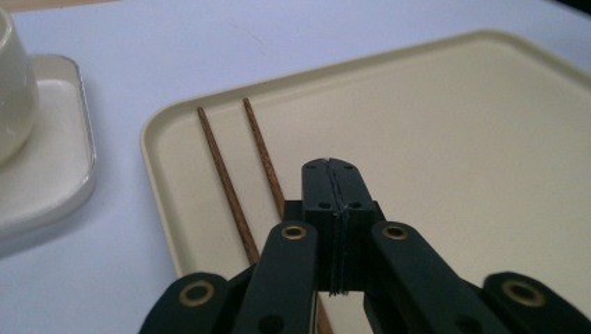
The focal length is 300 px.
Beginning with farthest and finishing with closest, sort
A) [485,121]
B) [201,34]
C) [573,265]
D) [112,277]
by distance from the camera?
[201,34] → [485,121] → [573,265] → [112,277]

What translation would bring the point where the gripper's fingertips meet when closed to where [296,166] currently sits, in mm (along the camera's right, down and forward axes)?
(-10, -8, 81)

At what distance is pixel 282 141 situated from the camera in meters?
0.208

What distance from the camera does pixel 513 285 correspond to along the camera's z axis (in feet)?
0.188

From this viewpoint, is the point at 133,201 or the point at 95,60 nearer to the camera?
the point at 133,201

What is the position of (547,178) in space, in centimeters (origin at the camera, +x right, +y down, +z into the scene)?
(17.3, 0.8, 20.7)

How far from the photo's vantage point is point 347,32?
32.1cm

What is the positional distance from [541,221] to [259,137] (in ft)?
0.605

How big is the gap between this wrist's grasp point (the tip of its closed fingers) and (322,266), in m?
0.038

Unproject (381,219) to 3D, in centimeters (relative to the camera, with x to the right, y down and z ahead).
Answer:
(2.3, 1.4, 8.1)

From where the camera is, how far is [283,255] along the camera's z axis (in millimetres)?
64

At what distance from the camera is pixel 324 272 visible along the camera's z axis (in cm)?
8.1

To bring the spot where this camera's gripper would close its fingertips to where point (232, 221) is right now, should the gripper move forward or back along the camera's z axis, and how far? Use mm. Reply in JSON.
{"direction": "forward", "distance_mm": 53}

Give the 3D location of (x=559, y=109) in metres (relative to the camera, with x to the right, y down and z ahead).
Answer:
(0.230, -0.051, 0.261)

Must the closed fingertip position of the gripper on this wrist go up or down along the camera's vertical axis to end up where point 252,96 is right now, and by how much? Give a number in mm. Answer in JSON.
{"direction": "up", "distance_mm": 62}

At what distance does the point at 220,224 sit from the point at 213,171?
0.122 feet

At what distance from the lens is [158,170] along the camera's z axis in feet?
0.591

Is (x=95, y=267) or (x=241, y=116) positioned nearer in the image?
(x=95, y=267)

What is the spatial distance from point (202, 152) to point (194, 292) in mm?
148

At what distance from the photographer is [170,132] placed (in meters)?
0.203

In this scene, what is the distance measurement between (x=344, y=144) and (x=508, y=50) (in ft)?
0.805

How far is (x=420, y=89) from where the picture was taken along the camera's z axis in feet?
0.857

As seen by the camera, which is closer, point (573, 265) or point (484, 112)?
point (573, 265)

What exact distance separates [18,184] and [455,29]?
16.55 inches

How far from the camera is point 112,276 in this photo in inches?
5.72

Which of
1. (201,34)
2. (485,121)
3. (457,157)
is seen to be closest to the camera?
(457,157)

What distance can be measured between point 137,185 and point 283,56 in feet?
0.572
